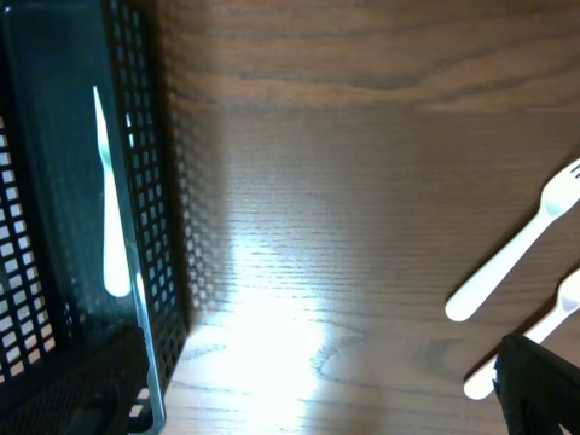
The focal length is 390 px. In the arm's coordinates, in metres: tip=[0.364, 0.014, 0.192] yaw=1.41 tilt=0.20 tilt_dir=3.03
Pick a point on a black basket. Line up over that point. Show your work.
Black basket: pixel (166, 206)
Spot straight below the gripper: (322, 199)
Error right in the image ≈ -0.113 m
Error up in the image ≈ -0.002 m
Image right, in the arm's axes = (cos(yaw), sin(yaw)) = (cos(1.41), sin(1.41)) = (0.160, 0.987)
Image up, in the arm's axes = (-sin(yaw), cos(yaw)) = (-0.987, 0.160)
Move = error right · image right + error up · image up = -0.113 · (0.160, 0.987) + (-0.002) · (-0.987, 0.160) = (-0.016, -0.112) m
New position = tip + move = (0.364, 0.014) + (-0.016, -0.112) = (0.348, -0.098) m
Distance to move = √((-0.016)² + (-0.112)²) = 0.113 m
Already lined up (within 0.02 m)? 0.113 ≥ 0.02, so no
